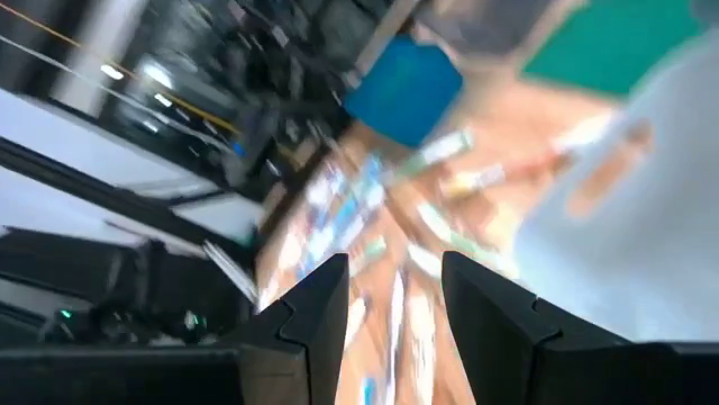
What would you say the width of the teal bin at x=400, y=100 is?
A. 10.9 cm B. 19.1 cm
A
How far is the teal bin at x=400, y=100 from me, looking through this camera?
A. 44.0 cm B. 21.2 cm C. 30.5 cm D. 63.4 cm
A
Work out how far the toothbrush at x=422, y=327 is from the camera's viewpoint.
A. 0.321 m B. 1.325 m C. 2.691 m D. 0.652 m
A
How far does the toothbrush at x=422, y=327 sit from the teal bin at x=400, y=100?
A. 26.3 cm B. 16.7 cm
A
